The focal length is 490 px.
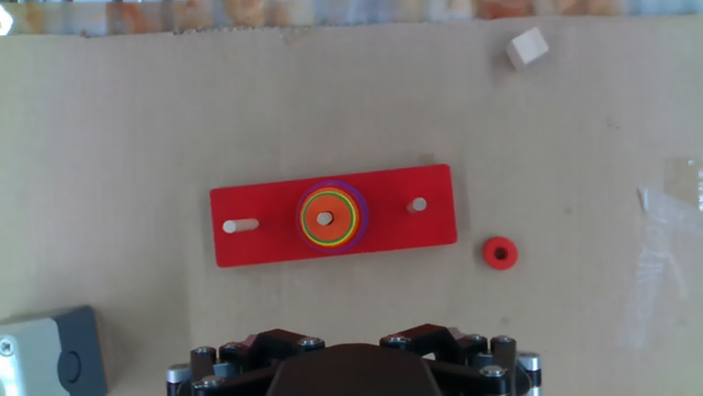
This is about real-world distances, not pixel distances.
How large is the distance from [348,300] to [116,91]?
24.3cm

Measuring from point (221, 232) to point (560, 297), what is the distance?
0.855ft

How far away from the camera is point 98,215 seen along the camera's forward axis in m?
0.39

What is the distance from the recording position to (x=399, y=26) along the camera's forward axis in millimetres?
381

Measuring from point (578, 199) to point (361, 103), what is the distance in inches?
7.04

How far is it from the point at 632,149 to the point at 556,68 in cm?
8.3

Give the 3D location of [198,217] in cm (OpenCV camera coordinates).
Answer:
(-12.2, 0.9, 38.6)

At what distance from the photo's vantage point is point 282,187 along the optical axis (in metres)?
0.37

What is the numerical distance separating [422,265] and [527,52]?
17.3cm

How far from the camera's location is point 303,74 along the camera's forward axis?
383 mm

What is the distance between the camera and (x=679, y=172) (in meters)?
0.37

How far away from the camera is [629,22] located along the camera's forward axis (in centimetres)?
37.4

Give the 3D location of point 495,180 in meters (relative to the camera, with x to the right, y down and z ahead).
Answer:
(0.107, -0.018, 0.377)

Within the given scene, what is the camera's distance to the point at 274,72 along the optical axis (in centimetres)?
38.4

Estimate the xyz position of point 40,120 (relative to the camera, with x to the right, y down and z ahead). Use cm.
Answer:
(-24.8, -6.6, 39.0)

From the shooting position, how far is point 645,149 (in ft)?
1.23

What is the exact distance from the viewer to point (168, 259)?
0.39m

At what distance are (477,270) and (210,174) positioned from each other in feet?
0.72
